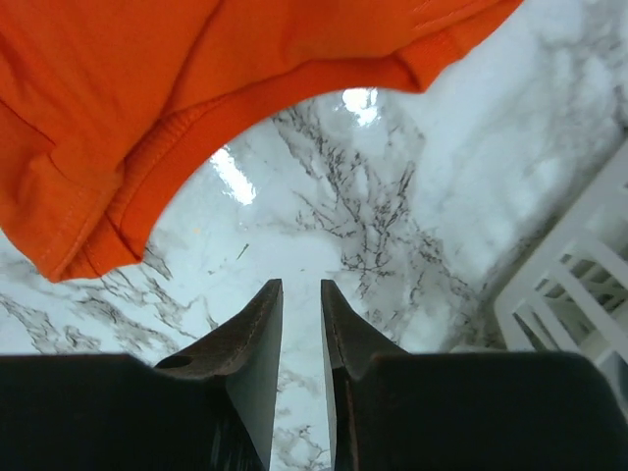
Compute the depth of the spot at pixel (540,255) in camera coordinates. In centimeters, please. 22.8 centimeters.
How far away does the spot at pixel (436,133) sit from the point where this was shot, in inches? 7.7 inches.
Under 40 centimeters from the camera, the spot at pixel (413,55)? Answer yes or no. Yes.
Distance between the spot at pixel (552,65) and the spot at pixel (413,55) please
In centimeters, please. 7.3 centimeters.
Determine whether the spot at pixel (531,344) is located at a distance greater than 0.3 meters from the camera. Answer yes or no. No.
